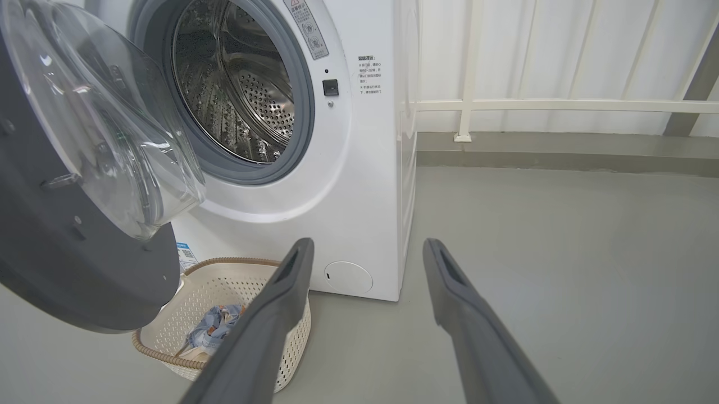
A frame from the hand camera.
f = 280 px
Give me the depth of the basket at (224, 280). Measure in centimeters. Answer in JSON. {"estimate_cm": 60.8}
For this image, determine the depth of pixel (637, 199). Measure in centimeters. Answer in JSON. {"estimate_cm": 82.8}
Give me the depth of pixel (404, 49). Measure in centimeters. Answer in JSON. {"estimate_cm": 39.0}
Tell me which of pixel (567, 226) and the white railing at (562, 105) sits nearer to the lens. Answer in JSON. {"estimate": "pixel (567, 226)"}
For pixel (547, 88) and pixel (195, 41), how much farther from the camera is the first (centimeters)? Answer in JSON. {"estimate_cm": 44.2}
